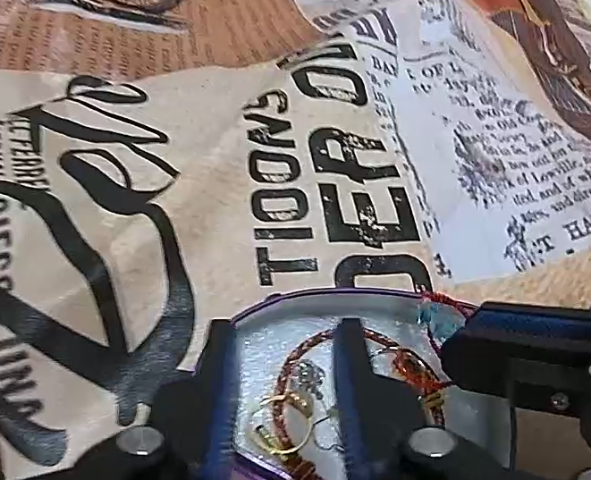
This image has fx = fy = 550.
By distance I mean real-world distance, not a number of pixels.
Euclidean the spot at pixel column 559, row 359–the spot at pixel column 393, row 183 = 13.5 centimeters
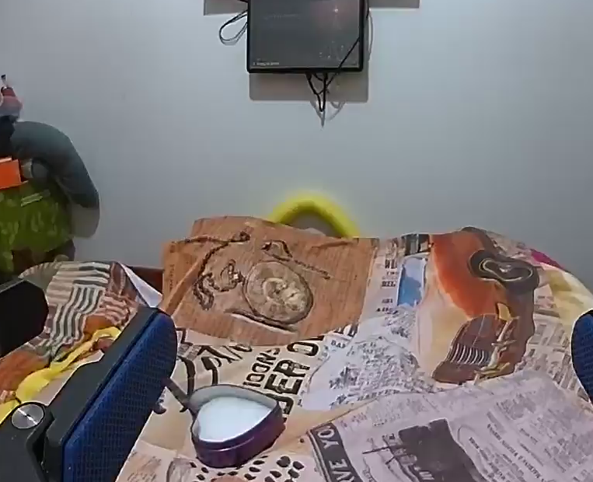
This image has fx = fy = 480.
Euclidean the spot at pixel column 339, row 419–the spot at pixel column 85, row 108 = 176.3 centimeters
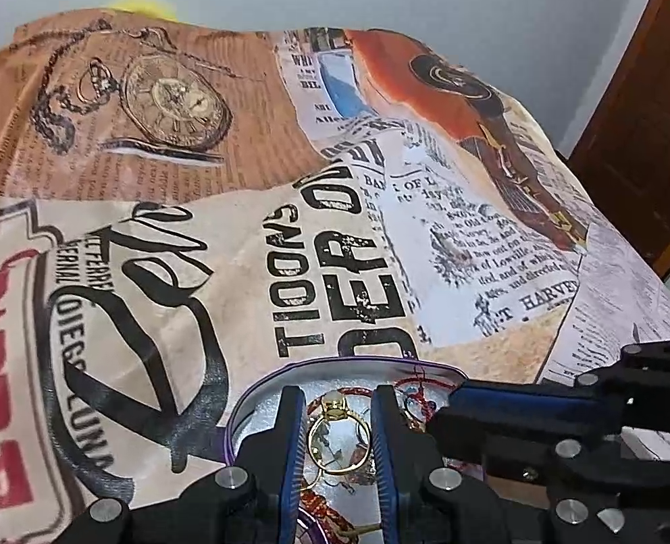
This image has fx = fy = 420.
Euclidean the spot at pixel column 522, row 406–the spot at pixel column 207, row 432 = 12.3 centimeters
